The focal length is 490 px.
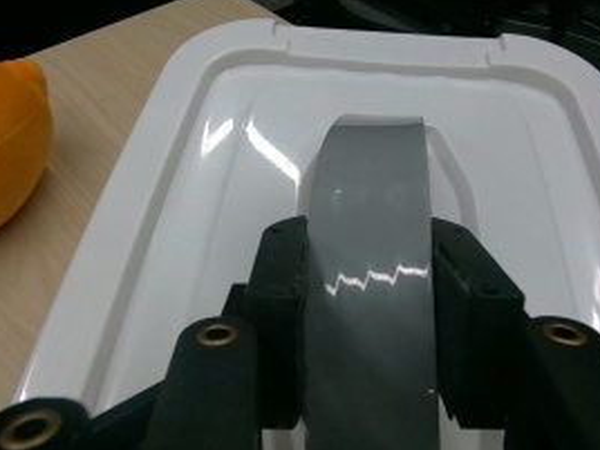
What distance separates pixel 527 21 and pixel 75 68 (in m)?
1.855

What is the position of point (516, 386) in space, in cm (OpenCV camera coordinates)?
(3.3, 2.5, 7.3)

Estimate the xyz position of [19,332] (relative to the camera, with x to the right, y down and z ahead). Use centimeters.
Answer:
(-17.3, 6.6, 30.5)

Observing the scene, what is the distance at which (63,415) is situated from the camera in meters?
0.062

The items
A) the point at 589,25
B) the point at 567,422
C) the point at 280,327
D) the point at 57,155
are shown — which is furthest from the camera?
the point at 589,25

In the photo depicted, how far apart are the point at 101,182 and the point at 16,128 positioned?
0.258ft

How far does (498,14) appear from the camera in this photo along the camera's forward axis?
5.782ft

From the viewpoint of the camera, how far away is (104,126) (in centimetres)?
42.6

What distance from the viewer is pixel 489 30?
1.773 meters

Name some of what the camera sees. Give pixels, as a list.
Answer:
- grey handle (368,184)

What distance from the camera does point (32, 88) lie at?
342 millimetres

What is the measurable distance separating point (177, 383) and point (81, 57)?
1.669 feet

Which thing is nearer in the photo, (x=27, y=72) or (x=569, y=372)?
(x=569, y=372)

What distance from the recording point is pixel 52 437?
0.058 metres

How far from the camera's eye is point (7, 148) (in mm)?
312

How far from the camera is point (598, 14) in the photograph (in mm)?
1862

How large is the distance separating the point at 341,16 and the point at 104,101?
4.734ft

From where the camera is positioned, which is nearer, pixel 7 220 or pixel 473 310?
pixel 473 310
